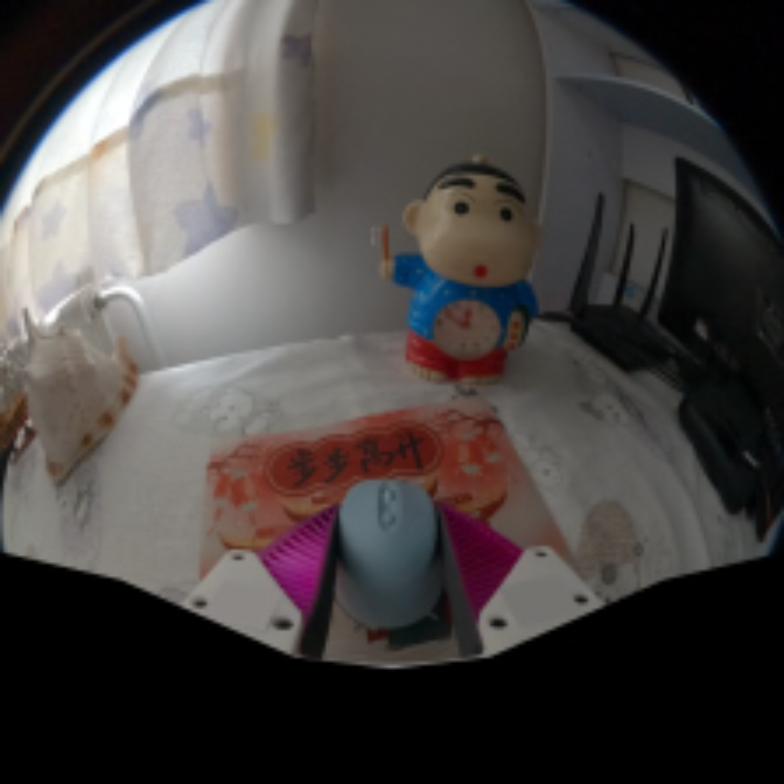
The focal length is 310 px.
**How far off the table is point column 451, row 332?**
Roughly 5.9 cm.

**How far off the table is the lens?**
Roughly 20.1 cm.

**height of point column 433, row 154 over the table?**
Roughly 23.6 cm.

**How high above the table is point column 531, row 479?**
Roughly 0.0 cm.

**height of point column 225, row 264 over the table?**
Roughly 5.4 cm.

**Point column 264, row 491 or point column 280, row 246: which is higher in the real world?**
Point column 280, row 246.

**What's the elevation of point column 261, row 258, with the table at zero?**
Roughly 5.2 cm.

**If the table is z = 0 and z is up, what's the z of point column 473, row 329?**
Roughly 6.5 cm.

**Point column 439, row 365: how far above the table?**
Roughly 1.6 cm.

